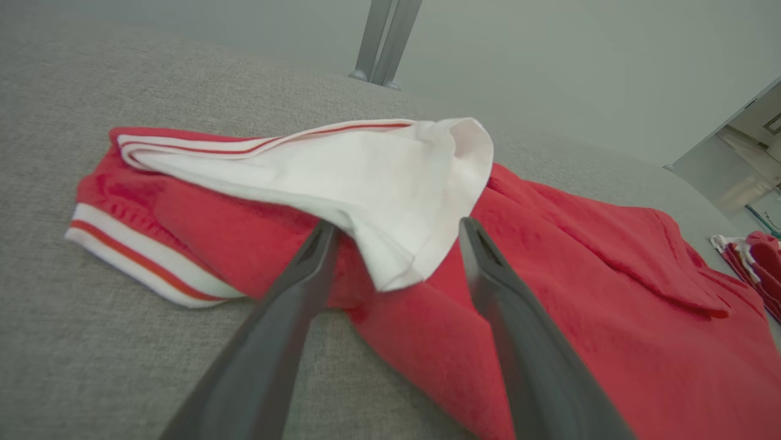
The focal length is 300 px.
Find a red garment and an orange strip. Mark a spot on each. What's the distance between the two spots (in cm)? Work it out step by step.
Red garment: pixel (660, 319), depth ≈ 17.6 cm
Orange strip: pixel (80, 225), depth ≈ 10.0 cm
Difference in the image plane ≈ 28.3 cm
Depth difference = 17.6 − 10.0 = 7.6 cm
Straight-line distance = √(difference in the image plane² + depth difference²) = √(28.3² + 7.6²) = 29.3 cm
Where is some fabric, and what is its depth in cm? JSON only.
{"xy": [386, 176], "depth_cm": 14.2}
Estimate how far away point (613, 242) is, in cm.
20.8
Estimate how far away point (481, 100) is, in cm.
64.1
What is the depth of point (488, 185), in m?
0.180
